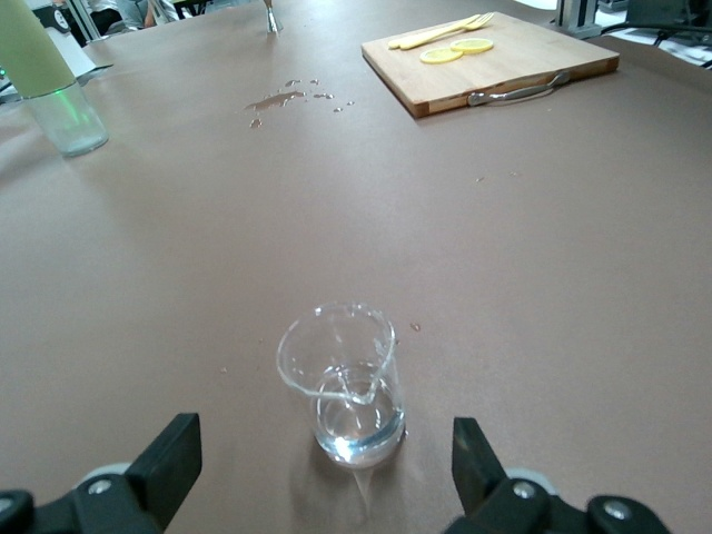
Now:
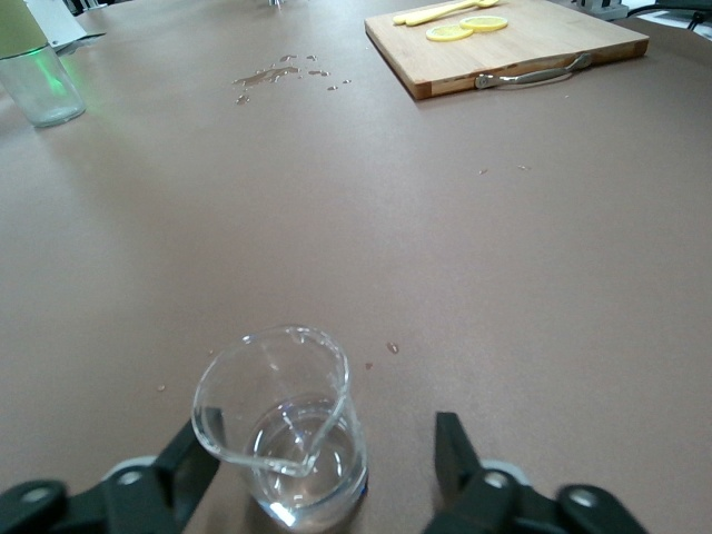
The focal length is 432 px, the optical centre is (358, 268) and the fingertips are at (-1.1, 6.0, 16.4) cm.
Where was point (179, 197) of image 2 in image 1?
[210, 213]
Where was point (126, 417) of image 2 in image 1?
[197, 395]
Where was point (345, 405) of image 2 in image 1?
[391, 358]
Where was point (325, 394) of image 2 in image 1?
[372, 357]
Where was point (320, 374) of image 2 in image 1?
[368, 340]
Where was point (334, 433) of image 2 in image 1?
[375, 390]
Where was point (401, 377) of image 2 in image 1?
[424, 349]
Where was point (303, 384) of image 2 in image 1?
[354, 349]
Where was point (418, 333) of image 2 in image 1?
[436, 314]
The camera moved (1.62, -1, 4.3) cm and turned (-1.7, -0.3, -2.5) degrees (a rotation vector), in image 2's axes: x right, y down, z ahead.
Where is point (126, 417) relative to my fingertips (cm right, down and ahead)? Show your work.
Same point in image 1: (197, 395)
Lens distortion: small
Corrected for the turn = (197, 395) rotated by (1.7, 0.3, 2.5) degrees = (196, 374)
Parallax in x = 196 - 126 = 70 px
Pixels from centre = 196 - 358 = -162 px
Depth = (focal length * move right - pixels from centre * move ahead) / parallax = (432 * 1.62 - (-162) * 4.3) / 70 = (699.84 - (-696.6)) / 70 = 1396.44 / 70 = 19.9 cm
Right of the camera ~ -10.8 cm
Down from the camera ~ 7.0 cm
From the fingertips = (right, down, depth) - fingertips = (-10.8, 7.0, 19.9) - (-1.1, 6.0, 16.4) = (-9.7, 1.0, 3.5) cm
Between the fingers? no
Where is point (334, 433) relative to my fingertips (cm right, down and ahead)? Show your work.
Same point in image 1: (375, 390)
Lens distortion: small
Corrected for the turn = (375, 390) rotated by (1.7, 0.3, 2.5) degrees = (372, 377)
Parallax in y = 377 - 433 = -56 px
Pixels from centre = 377 - 268 = 109 px
Depth = (focal length * move down - pixels from centre * move ahead) / parallax = (432 * (-1) - 109 * 4.3) / (-56) = (-432 - 468.7) / (-56) = -900.7 / (-56) = 16.1 cm
Right of the camera = (x - centre x) * depth / focal length = (334 - 358) * 16.1 / 432 = -0.9 cm
Down from the camera = (y - centre y) * depth / focal length = (433 - 268) * 16.1 / 432 = 6.1 cm
From the fingertips = (right, down, depth) - fingertips = (-0.9, 6.1, 16.1) - (-1.1, 6.0, 16.4) = (0.2, 0.1, -0.3) cm
Between the fingers? yes
